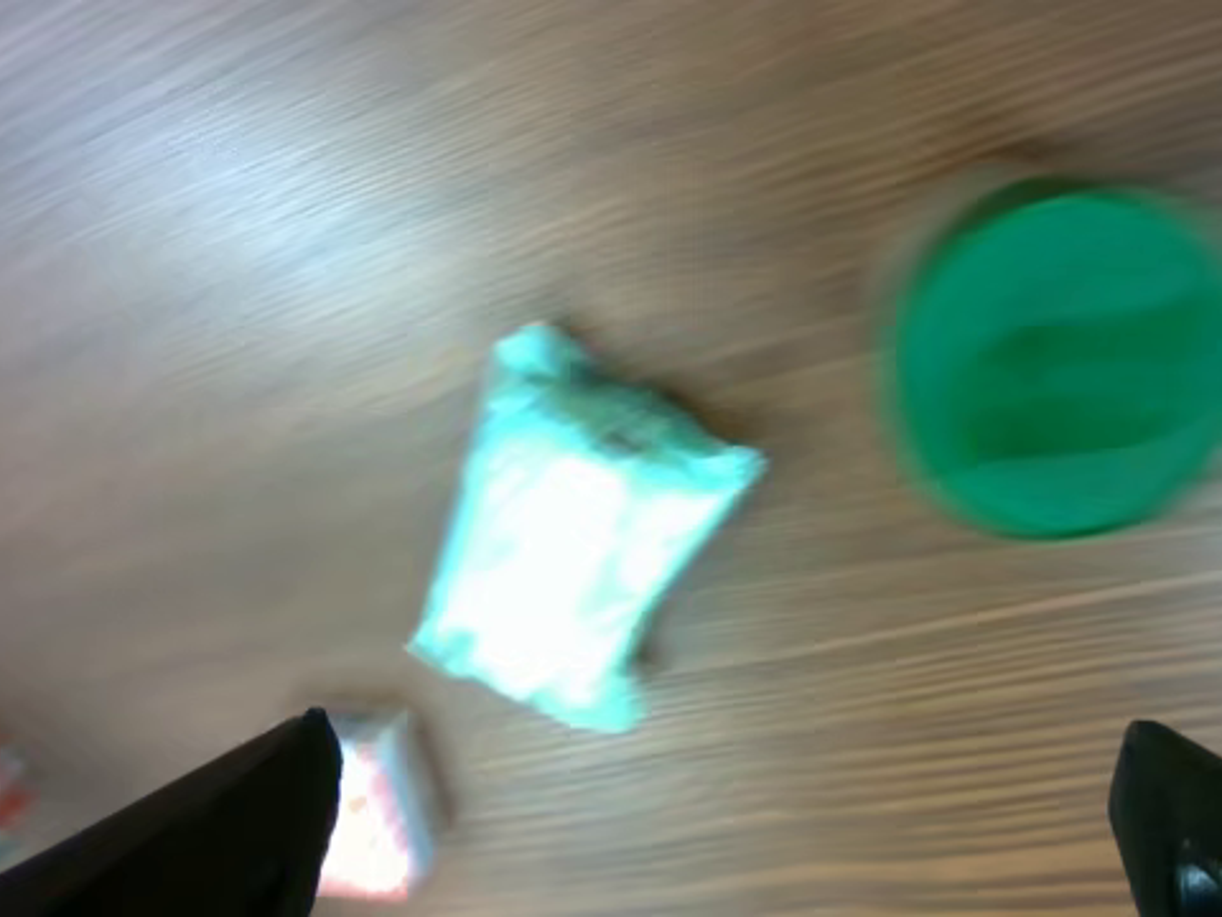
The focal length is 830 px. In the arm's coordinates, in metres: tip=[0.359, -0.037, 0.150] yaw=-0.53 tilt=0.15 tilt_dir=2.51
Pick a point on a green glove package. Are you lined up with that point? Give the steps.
Green glove package: at (607, 485)
Going straight down, the gripper lands at: (810, 358)
Offset right in the image ≈ -0.054 m
Offset up in the image ≈ -0.030 m
Image right, in the arm's axes = (cos(yaw), sin(yaw)) = (cos(-0.53), sin(-0.53)) = (0.863, -0.506)
Image up, in the arm's axes = (-sin(yaw), cos(yaw)) = (0.506, 0.863)
Move = offset right × image right + offset up × image up = -0.054 × (0.863, -0.506) + (-0.030) × (0.506, 0.863) = (-0.062, 0.001) m
New position = tip + move = (0.359, -0.037) + (-0.062, 0.001) = (0.297, -0.036) m
Distance to move = √((-0.062)² + 0.001²) = 0.062 m
Lined up (within 0.02 m)? 0.062 ≥ 0.02, so no
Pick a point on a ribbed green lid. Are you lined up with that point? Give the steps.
Ribbed green lid: at (1070, 329)
Going straight down, the gripper lands at: (810, 358)
Offset right in the image ≈ 0.049 m
Offset up in the image ≈ 0.033 m
Image right, in the arm's axes = (cos(yaw), sin(yaw)) = (cos(-0.53), sin(-0.53)) = (0.863, -0.506)
Image up, in the arm's axes = (-sin(yaw), cos(yaw)) = (0.506, 0.863)
Move = offset right × image right + offset up × image up = 0.049 × (0.863, -0.506) + 0.033 × (0.506, 0.863) = (0.059, 0.004) m
New position = tip + move = (0.359, -0.037) + (0.059, 0.004) = (0.418, -0.033) m
Distance to move = √(0.059² + 0.004²) = 0.059 m
Lined up (within 0.02 m)? 0.059 ≥ 0.02, so no
